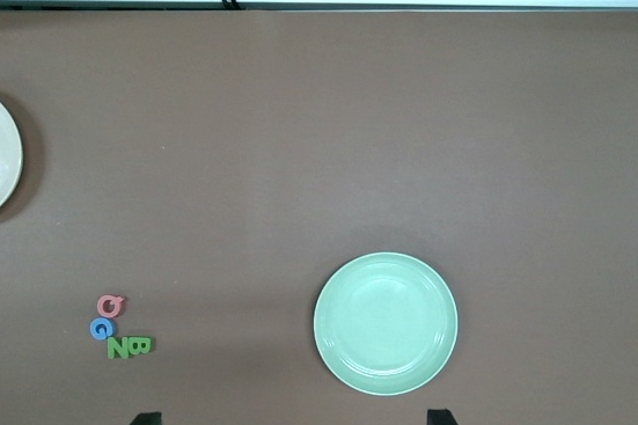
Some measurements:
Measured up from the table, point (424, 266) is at 1.9 cm.
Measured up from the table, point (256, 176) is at 0.0 cm.
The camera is 63.5 cm above the table.
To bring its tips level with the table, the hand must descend 47.3 cm.
